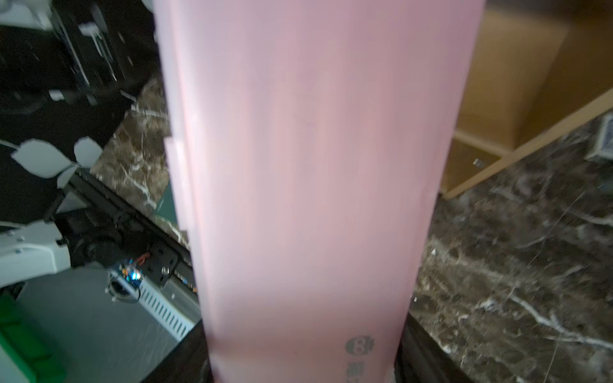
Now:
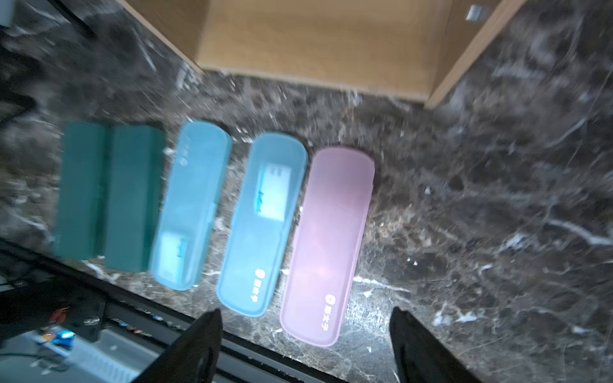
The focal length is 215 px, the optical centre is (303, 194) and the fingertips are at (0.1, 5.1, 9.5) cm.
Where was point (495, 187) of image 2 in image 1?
[479, 263]
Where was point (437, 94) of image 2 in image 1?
[452, 192]
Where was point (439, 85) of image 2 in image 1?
[454, 188]
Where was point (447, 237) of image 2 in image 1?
[440, 288]
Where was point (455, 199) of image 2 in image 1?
[451, 264]
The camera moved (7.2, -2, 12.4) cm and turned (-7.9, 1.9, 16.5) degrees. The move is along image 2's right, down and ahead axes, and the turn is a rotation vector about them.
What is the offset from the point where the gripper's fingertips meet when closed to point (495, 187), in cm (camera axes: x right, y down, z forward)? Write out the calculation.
Same point in image 1: (479, 263)
Lens distortion: small
Corrected for the turn = (479, 263) rotated by (7.9, -1.9, -16.5) degrees = (472, 182)
Shift in x = 472 − 495 = -23 px
Pixels from centre = 472 − 303 = 169 px
Depth = (focal length × move right − pixels from centre × move ahead) ÷ shift = (215 × 7.2 − 169 × 12.4) ÷ (-23) = (1548 − 2095.6) ÷ (-23) = -547.6 ÷ (-23) = 23.8 cm
Right of the camera = (x − centre x) × depth ÷ focal length = (495 − 303) × 23.8 ÷ 215 = 21.3 cm
Down from the camera = (y − centre y) × depth ÷ focal length = (187 − 194) × 23.8 ÷ 215 = -0.8 cm
Offset = (right, down, depth) − fingertips = (21.3, -0.8, 23.8) − (0.1, 5.1, 9.5) = (21.2, -5.9, 14.3) cm
Between the fingers? no
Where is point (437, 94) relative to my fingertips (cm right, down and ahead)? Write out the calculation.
Same point in image 1: (452, 192)
Lens distortion: small, but non-square pixels can throw off triangulation
Depth by eye ≈ 21.7 cm
Right of the camera ≈ 13.6 cm
Down from the camera ≈ -9.5 cm
Offset = (right, down, depth) − fingertips = (13.6, -9.5, 21.7) − (0.1, 5.1, 9.5) = (13.5, -14.6, 12.2) cm
Between the fingers? no
